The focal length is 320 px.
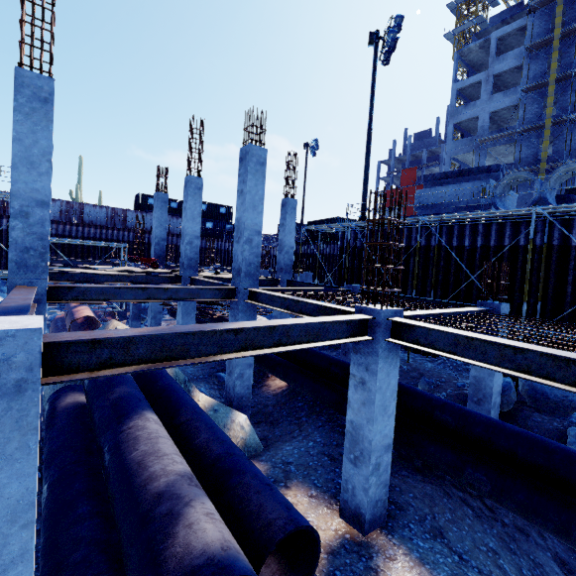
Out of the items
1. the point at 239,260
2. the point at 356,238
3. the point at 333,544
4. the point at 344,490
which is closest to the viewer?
the point at 333,544

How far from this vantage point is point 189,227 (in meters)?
13.2

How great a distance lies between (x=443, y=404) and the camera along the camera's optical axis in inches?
274

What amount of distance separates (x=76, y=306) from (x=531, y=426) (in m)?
20.6

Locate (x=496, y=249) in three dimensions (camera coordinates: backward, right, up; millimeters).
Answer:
(-12241, 8271, 1560)

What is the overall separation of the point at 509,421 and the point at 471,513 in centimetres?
360

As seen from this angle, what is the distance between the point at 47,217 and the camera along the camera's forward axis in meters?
6.54

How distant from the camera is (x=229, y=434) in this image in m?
8.78

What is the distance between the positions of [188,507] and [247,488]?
3.15 ft

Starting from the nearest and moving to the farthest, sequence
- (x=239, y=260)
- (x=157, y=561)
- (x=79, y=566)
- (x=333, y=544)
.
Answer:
(x=157, y=561), (x=79, y=566), (x=333, y=544), (x=239, y=260)

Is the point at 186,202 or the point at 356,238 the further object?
the point at 356,238

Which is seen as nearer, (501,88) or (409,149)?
(501,88)

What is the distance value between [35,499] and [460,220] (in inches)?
582

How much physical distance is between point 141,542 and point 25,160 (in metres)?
6.86

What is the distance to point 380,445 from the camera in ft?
18.2

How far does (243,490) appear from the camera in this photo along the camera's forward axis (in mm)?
4283

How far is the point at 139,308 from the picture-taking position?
21.8m

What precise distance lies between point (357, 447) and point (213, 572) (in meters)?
3.41

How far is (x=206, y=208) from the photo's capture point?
43.8 meters

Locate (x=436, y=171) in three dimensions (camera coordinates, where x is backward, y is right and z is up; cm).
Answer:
(-6601, 3196, 2520)

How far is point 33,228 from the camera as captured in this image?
644 cm

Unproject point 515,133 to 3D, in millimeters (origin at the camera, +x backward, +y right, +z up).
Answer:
(-31010, 23192, 15831)
